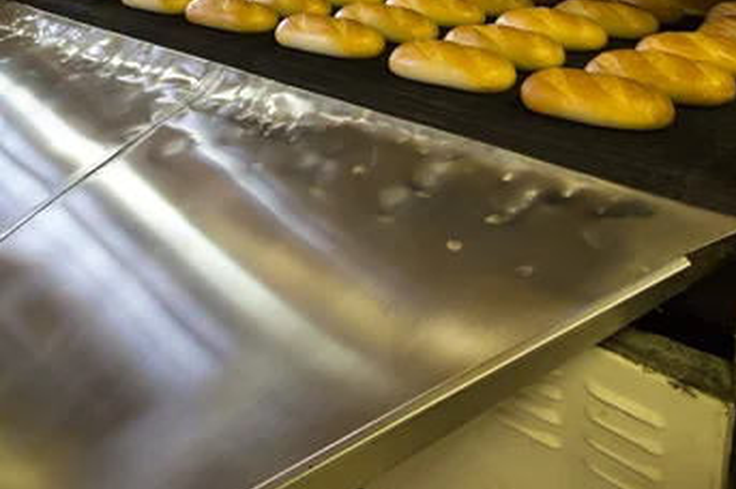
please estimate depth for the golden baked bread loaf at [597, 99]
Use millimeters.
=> 1844
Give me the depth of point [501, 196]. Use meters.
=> 1.626
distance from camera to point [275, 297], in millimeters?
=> 1457
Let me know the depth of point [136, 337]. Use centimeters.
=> 140.0
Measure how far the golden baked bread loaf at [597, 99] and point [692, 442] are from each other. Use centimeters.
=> 59.5
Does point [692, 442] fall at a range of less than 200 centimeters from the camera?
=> yes
